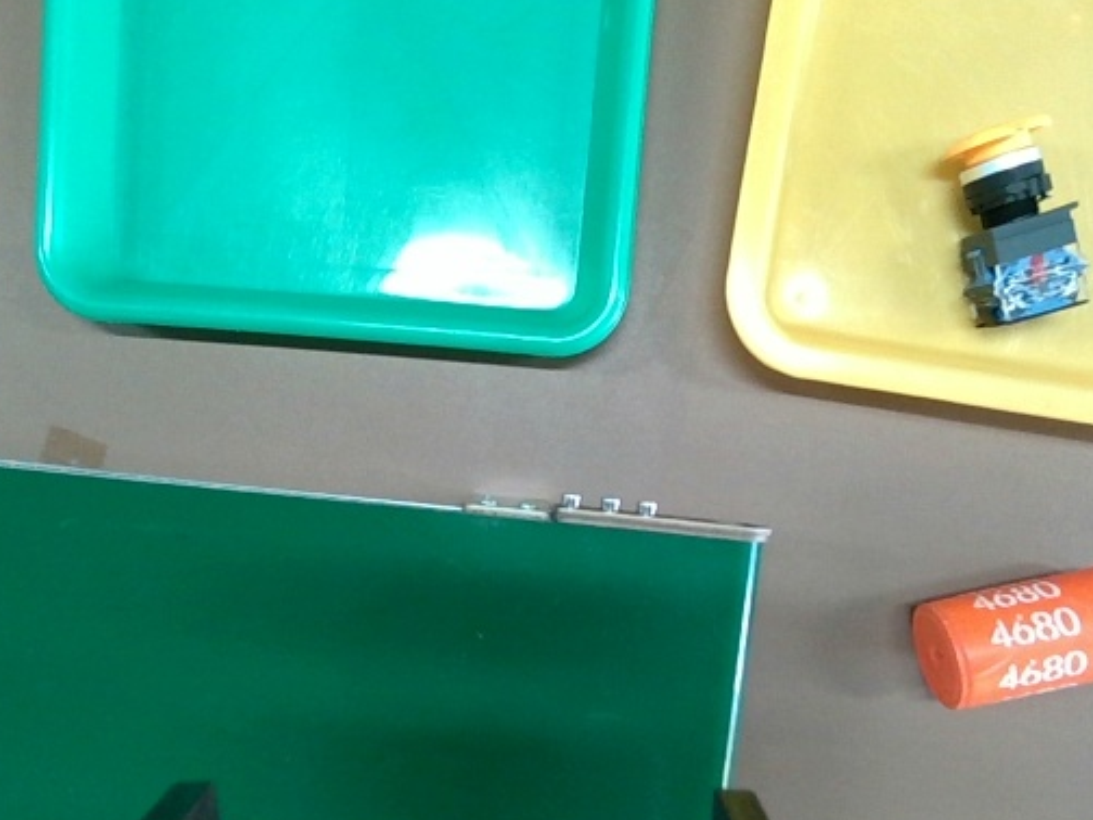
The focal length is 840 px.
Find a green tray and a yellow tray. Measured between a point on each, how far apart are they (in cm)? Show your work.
Green tray: pixel (332, 159), depth: about 37.0 cm
Yellow tray: pixel (885, 68), depth: about 35.6 cm
Difference in the image plane: about 24.2 cm
Depth difference = 37.0 - 35.6 = 1.4 cm
Distance = sqrt(difference in the image plane^2 + depth difference^2) = sqrt(24.2^2 + 1.4^2) = 24.2 cm
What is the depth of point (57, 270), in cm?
35.7
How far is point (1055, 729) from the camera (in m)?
0.378
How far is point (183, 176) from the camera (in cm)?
37.4
